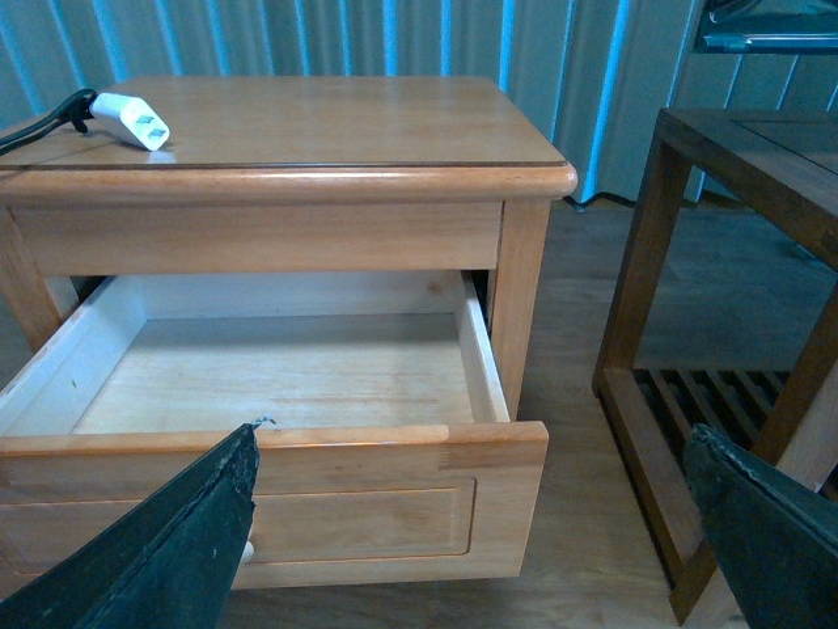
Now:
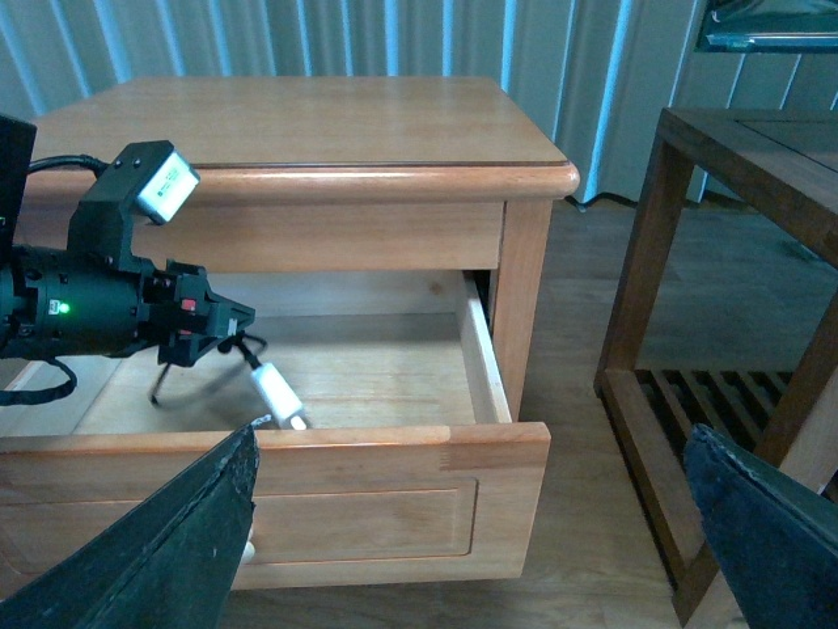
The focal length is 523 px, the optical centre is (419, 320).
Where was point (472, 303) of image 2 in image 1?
[470, 303]
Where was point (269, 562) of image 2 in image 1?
[268, 562]
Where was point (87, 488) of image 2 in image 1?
[86, 487]
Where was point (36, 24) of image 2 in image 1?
[33, 24]
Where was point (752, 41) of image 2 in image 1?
[749, 42]
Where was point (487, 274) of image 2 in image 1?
[486, 274]
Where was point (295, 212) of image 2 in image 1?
[293, 212]
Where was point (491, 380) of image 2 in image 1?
[489, 380]
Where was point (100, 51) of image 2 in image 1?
[98, 51]
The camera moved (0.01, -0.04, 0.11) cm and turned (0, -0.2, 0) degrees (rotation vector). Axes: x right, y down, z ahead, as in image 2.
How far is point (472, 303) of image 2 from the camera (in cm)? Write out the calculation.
Match in image 1: (470, 303)
Lens distortion: small
Without the rotation = (470, 303) rotated by (0, 0.2, 0) degrees = (472, 303)
Parallax in x = 472 − 472 = 0 px, too small to triangulate
Estimated depth ≈ 46.5 cm
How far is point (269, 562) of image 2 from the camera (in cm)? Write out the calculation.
Match in image 1: (268, 562)
Lens distortion: small
Without the rotation = (268, 562) rotated by (0, 0.2, 0) degrees = (270, 562)
Parallax in x = 270 − 269 = 1 px, too small to triangulate
Estimated depth ≈ 34.1 cm
